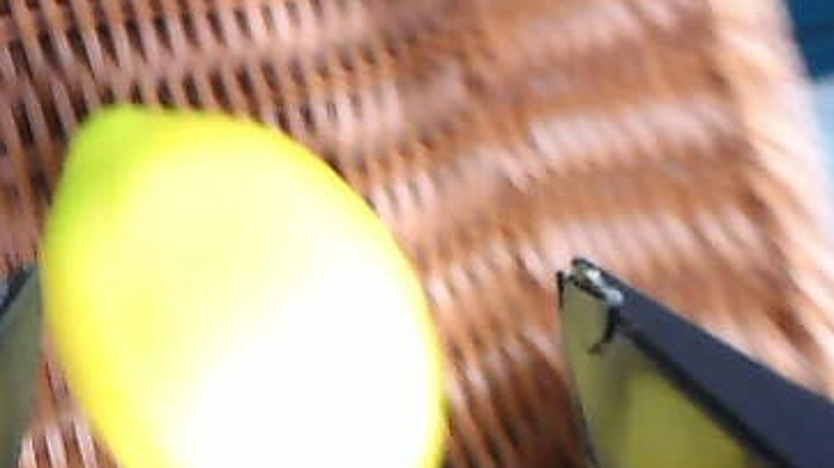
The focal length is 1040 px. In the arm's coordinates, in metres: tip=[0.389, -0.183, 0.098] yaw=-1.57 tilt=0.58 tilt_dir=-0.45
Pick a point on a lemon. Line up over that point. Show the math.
Lemon: pixel (245, 344)
Where the gripper would land: (261, 291)
Gap right in the image ≈ -0.003 m
Gap up in the image ≈ -0.008 m
Image right, in the arm's axes = (cos(yaw), sin(yaw)) = (cos(-1.57), sin(-1.57)) = (0.001, -1.000)
Image up, in the arm's axes = (-sin(yaw), cos(yaw)) = (1.000, 0.001)
Move = gap right × image right + gap up × image up = -0.003 × (0.001, -1.000) + (-0.008) × (1.000, 0.001) = (-0.008, 0.003) m
Target = tip + move = (0.389, -0.183) + (-0.008, 0.003) = (0.381, -0.180) m
Length of the move = √((-0.008)² + 0.003²) = 0.009 m
Lined up before moving (within 0.02 m)? 0.009 < 0.02, so yes
